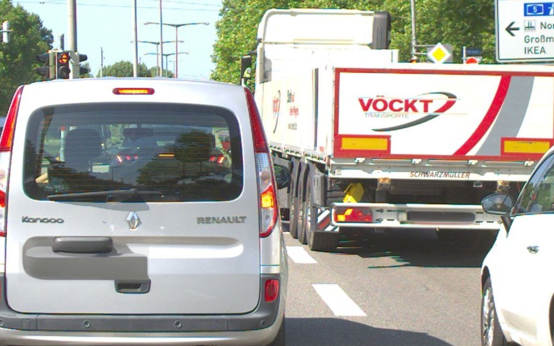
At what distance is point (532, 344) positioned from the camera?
1141 centimetres

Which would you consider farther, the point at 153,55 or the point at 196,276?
the point at 153,55

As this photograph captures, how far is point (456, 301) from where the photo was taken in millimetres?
16430

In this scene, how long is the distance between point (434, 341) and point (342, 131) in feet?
22.5

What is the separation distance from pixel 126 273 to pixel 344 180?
1158 centimetres

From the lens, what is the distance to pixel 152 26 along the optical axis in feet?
253

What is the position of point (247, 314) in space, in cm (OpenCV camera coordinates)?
(-16, 76, 1000)

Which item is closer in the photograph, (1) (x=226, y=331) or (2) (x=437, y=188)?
(1) (x=226, y=331)

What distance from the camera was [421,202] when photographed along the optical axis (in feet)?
80.0

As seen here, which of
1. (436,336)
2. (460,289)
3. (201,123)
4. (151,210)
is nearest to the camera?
(151,210)

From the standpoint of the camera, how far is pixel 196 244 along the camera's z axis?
9937 mm

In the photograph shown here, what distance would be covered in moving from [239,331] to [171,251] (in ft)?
1.86

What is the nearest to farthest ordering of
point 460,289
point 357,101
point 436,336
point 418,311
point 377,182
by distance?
point 436,336 → point 418,311 → point 460,289 → point 357,101 → point 377,182

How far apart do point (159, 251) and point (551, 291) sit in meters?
2.23

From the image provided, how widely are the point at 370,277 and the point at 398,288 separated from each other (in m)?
1.26

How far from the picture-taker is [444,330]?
14.0m

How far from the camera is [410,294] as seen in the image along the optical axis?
670 inches

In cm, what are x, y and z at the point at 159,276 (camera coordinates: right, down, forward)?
(-64, 55, 992)

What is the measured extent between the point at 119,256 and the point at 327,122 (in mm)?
12620

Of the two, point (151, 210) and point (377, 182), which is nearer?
point (151, 210)

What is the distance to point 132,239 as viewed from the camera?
32.6 ft

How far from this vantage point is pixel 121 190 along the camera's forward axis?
968cm

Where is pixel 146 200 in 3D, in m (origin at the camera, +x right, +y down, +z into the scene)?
(-0.70, 0.15, 9.90)
